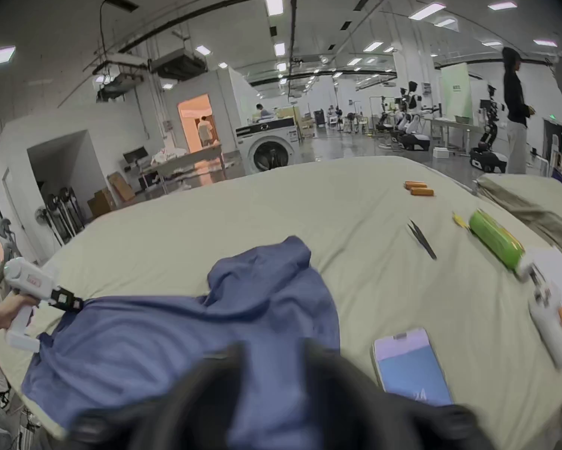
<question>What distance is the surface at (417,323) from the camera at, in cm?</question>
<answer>20.8 centimeters.</answer>
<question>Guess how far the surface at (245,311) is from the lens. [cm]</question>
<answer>26.5 centimeters.</answer>
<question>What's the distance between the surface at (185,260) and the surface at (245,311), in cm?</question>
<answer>24.9 centimeters.</answer>
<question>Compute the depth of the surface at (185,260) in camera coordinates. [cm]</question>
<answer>44.3 centimeters.</answer>
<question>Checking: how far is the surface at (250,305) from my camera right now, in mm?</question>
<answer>272 millimeters.</answer>
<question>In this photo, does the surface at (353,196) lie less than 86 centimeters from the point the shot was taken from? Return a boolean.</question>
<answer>True</answer>
